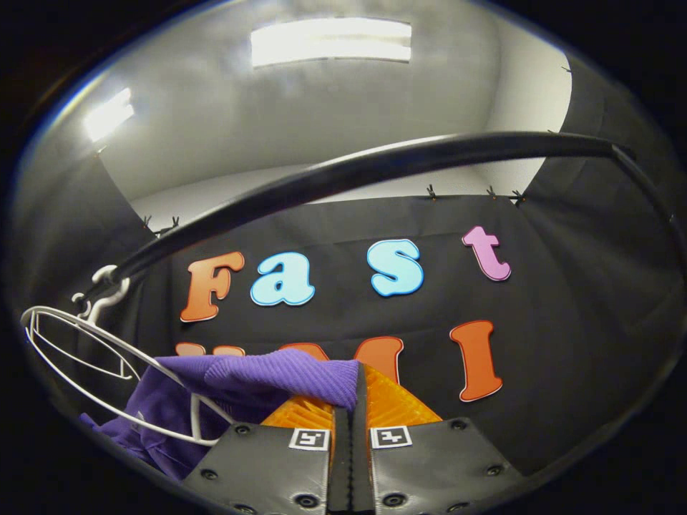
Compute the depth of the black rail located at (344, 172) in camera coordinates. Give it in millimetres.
105
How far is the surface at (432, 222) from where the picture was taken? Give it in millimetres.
975
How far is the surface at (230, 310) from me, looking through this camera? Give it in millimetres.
756
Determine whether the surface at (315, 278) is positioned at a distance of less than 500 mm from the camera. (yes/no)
No.
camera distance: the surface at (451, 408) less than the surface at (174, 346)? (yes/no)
Yes.
